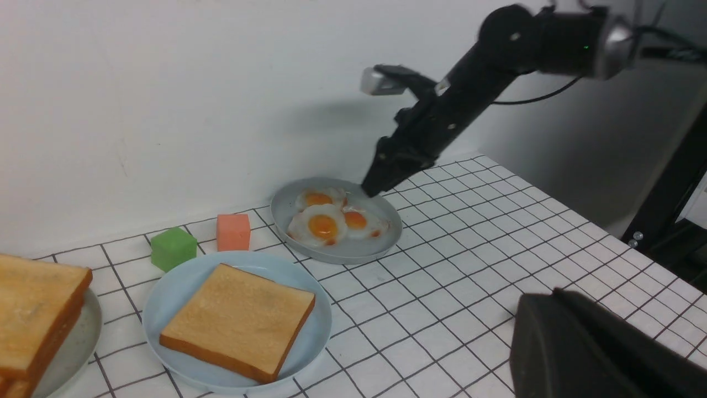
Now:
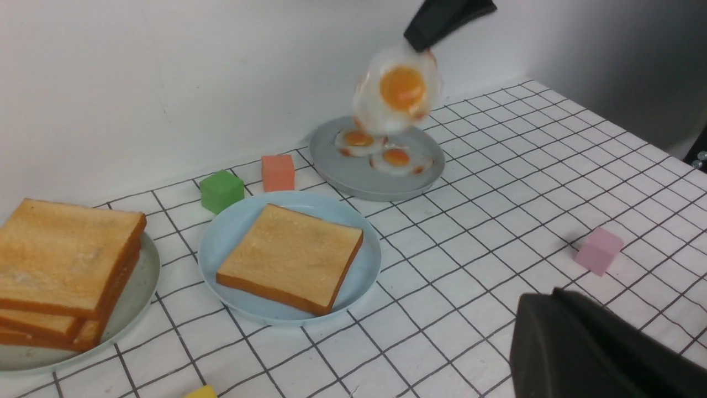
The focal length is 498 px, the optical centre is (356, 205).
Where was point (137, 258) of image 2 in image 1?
[78, 315]
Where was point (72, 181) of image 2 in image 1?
[17, 231]
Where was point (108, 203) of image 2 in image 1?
[53, 255]
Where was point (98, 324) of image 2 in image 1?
[28, 385]
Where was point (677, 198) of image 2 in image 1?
[615, 275]
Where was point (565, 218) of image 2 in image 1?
[511, 290]
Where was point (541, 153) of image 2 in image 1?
[490, 226]
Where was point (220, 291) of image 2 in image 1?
[163, 354]
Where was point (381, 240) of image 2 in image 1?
[333, 305]
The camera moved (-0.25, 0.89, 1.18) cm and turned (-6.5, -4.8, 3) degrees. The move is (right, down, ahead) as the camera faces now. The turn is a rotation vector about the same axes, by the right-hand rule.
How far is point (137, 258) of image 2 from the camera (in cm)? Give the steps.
Match in image 1: (78, 315)
Lens distortion: small
With the camera's turn undone = (78, 315) rotated by (6.5, 4.8, -3) degrees = (139, 266)
Disparity in y = 266 - 258 = 8 px, too small to triangulate
Depth ≈ 49.2 cm
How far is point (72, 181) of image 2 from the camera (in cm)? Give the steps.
Match in image 1: (17, 231)
Lens distortion: small
With the camera's turn undone = (17, 231) rotated by (6.5, 4.8, -3) degrees = (76, 190)
Disparity in y = 190 - 181 = 9 px, too small to triangulate
Depth ≈ 54.6 cm
